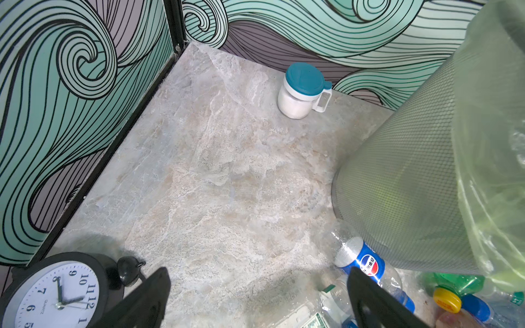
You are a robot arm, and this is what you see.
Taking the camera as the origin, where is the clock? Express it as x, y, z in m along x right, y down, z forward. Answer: (-0.229, 0.135, 0.213)
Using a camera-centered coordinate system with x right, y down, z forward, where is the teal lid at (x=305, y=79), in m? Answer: (0.095, -0.170, 0.374)
